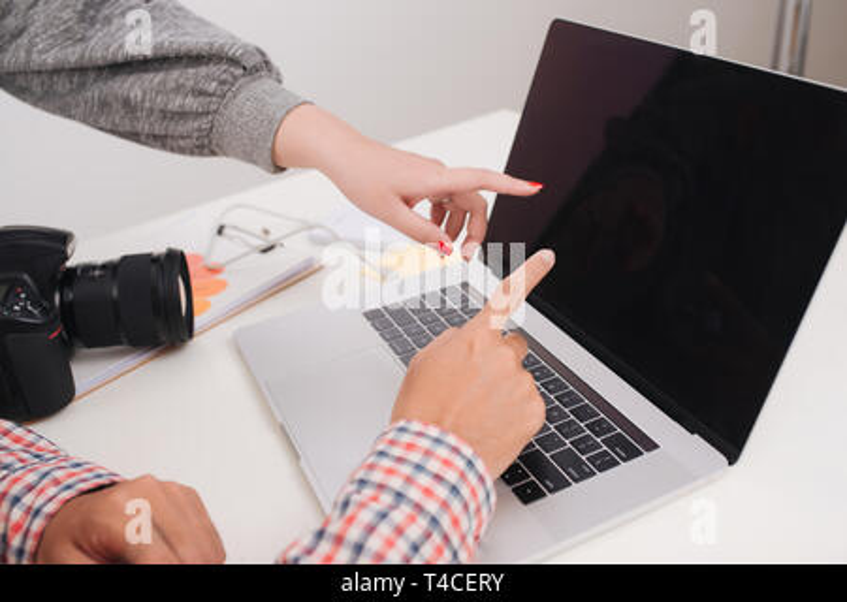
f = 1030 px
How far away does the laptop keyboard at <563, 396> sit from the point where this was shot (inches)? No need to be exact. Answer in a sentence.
Measured from the camera, the laptop keyboard at <563, 396> is 32 inches away.

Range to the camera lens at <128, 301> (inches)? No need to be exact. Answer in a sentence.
In this image, the depth of the camera lens at <128, 301> is roughly 35 inches.

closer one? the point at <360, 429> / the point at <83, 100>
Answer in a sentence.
Comparing the point at <360, 429> and the point at <83, 100>, the smaller distance from the camera belongs to the point at <360, 429>.

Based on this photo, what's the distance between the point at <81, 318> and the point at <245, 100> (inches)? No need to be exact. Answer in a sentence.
The real-world distance between the point at <81, 318> and the point at <245, 100> is approximately 10 inches.

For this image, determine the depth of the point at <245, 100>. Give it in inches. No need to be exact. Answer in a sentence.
The distance between the lens and the point at <245, 100> is 38 inches.

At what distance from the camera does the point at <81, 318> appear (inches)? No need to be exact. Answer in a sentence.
The depth of the point at <81, 318> is 35 inches.

